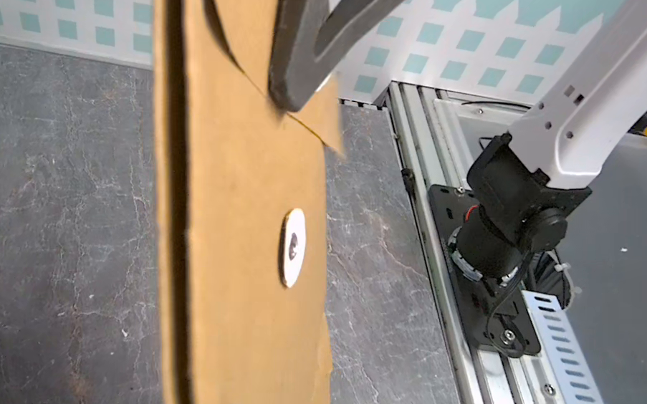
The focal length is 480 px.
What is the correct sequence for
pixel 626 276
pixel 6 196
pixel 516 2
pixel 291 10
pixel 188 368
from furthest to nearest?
pixel 516 2, pixel 626 276, pixel 6 196, pixel 291 10, pixel 188 368

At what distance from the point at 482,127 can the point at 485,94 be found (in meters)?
0.082

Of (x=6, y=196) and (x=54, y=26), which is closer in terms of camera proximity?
(x=6, y=196)

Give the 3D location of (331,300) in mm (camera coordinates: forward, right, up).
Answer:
(500, 2, -90)

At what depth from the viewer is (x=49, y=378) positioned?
0.363 m

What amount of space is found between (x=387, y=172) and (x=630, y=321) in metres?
0.282

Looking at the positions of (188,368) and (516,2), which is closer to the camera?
(188,368)

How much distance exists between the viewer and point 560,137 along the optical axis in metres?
0.451

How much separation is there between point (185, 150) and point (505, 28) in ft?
2.488

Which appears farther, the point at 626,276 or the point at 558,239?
the point at 626,276

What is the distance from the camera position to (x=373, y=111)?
736 millimetres

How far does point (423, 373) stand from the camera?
48.3 cm

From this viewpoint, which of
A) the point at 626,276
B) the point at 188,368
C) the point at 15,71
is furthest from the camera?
the point at 626,276

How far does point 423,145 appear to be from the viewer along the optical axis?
0.702 metres

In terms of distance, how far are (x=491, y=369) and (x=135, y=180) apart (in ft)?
1.316

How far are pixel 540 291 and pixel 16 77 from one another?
2.223 ft

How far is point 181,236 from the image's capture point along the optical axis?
7.5cm

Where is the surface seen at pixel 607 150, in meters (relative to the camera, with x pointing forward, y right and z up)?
(0.461, 0.225, 0.042)

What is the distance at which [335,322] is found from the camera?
19.15 inches

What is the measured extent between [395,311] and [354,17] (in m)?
0.401

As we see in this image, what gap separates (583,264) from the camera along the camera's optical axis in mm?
640

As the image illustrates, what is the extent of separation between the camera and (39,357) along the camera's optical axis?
14.56 inches

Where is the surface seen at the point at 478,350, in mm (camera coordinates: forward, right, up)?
(518, 139, -131)
